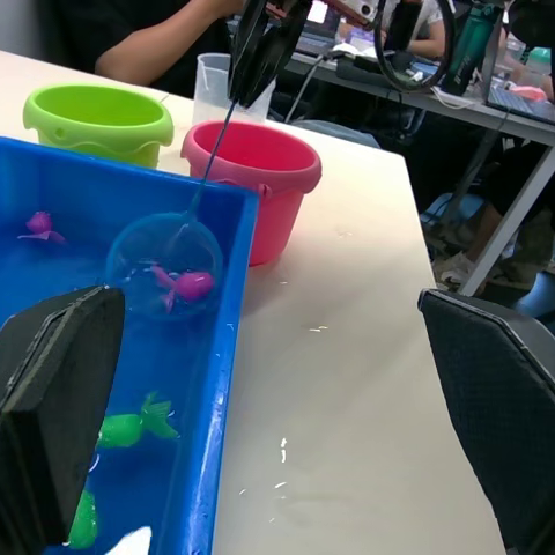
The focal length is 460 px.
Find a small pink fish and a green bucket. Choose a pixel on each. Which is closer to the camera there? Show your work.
Small pink fish: at (193, 286), depth ≈ 30.1 cm
Green bucket: at (124, 138), depth ≈ 34.8 cm
Comparison: 30.1 < 34.8
Closer to the camera: small pink fish
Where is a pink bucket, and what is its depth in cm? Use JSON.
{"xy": [259, 158], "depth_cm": 42.5}
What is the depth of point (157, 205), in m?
0.329
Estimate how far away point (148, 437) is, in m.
0.221
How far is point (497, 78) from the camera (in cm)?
135.7
